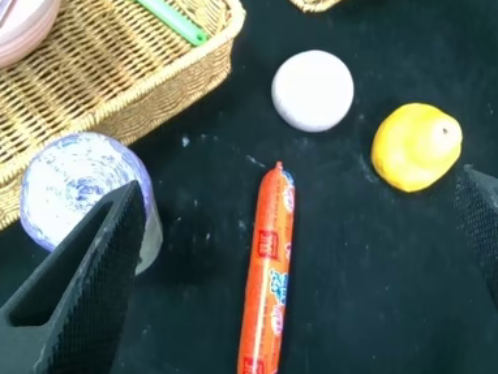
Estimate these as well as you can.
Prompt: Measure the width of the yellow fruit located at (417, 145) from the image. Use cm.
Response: 7.1 cm.

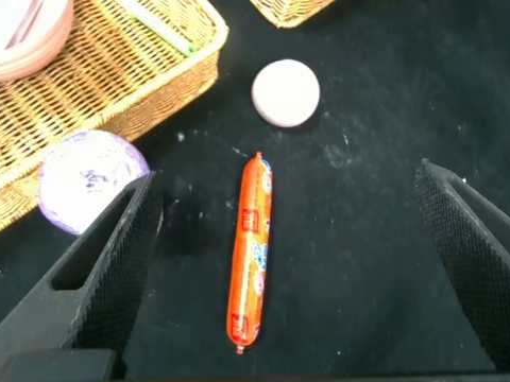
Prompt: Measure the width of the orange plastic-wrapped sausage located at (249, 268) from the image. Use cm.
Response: 2.8 cm.

